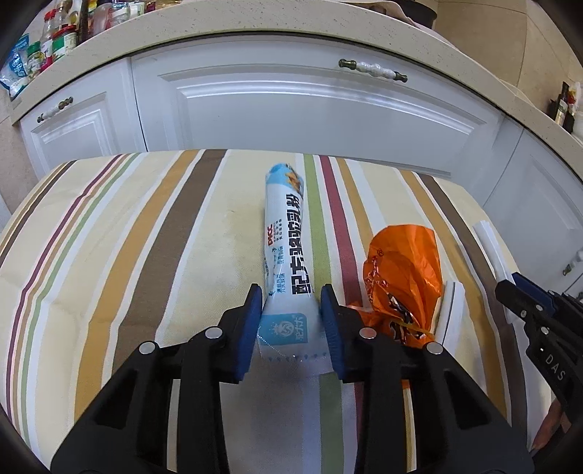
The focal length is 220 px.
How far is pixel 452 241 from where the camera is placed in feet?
0.603

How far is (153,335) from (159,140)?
35.6 cm

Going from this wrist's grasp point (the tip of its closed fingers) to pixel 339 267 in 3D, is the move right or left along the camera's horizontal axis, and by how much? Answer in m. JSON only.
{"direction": "right", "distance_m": 0.034}

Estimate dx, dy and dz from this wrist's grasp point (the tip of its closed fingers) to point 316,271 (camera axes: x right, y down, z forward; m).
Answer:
(0.017, -0.010, 0.021)

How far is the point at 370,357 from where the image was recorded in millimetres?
67

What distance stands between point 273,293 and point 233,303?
3.4 centimetres

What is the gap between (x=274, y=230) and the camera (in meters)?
0.127

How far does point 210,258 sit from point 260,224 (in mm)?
49

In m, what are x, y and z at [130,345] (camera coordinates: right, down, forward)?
(-0.100, 0.068, 0.099)

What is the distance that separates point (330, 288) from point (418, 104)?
398mm

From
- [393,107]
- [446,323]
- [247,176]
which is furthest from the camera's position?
[393,107]

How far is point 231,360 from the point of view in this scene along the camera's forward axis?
0.216 feet

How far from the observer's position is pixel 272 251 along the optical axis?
0.123m

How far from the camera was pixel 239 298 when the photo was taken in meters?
0.132

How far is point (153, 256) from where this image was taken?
0.146 m

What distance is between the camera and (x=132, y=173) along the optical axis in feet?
0.719

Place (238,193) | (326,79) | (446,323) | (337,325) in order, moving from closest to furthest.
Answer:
(337,325) < (446,323) < (238,193) < (326,79)

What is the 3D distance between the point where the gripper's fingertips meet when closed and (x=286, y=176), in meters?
0.075

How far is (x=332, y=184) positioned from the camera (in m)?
0.225

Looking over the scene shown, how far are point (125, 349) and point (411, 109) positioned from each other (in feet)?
1.631

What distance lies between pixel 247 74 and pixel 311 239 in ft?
0.899

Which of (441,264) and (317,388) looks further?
(441,264)

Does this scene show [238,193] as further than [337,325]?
Yes

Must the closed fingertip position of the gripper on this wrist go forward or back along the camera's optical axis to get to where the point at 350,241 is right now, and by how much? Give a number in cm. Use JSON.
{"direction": "forward", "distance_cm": 4.2}

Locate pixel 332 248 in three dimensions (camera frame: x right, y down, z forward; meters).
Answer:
(0.030, 0.010, 0.167)

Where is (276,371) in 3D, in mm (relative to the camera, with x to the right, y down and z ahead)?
(-9, 72, 104)
